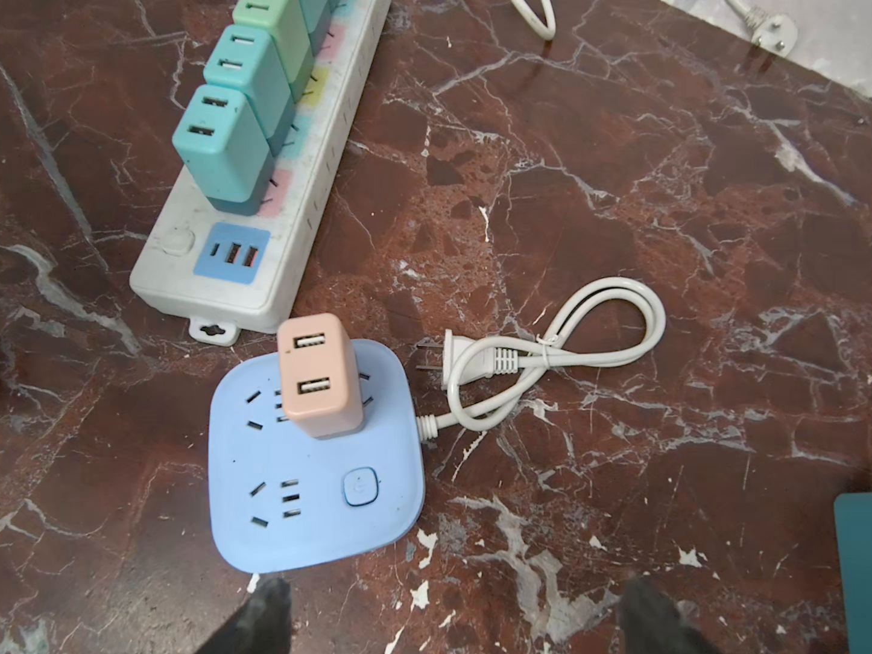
If something struck the blue square socket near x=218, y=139 on its right as seen in the photo, would the blue square socket move toward the edge or the middle of the frame?
the edge
If the camera swivels sideways, in which direction, right or left, does the blue square socket get centred before it is lost?
left
